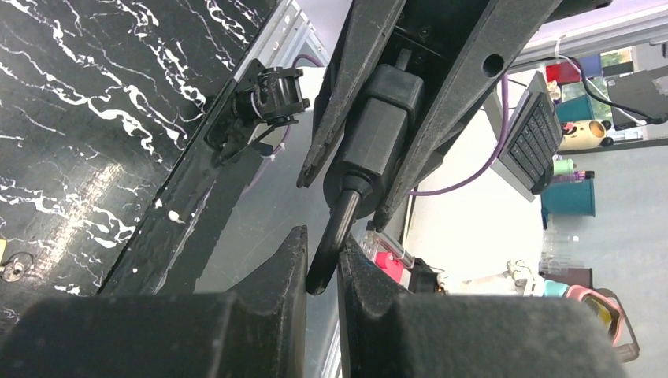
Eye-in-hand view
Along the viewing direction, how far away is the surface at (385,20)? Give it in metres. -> around 0.140 metres
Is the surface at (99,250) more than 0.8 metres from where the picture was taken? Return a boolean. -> false
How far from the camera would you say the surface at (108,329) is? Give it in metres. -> around 0.031 metres
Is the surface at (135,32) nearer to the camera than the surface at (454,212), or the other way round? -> the surface at (135,32)
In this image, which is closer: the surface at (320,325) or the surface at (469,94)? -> the surface at (469,94)
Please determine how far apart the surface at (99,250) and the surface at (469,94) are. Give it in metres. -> around 0.467 metres
